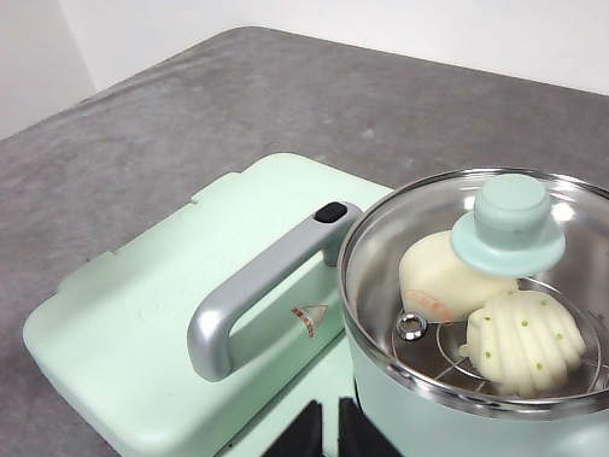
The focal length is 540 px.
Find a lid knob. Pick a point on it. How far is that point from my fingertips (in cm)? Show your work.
Where the fingertips would meet: pixel (332, 418), depth ≈ 12.3 cm
Lid knob: pixel (509, 238), depth ≈ 23.0 cm
Ahead = object depth − fingertip depth = 23.0 − 12.3 = 10.7 cm
Right of the fingertips ≈ 7.6 cm
Down from the fingertips ≈ -5.1 cm
Total distance = √(ahead² + right² + down²) = √(10.7² + 7.6² + (-5.1)²) = 14.1 cm
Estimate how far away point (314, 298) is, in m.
0.34
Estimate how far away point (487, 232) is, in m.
0.23
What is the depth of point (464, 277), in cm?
28.6
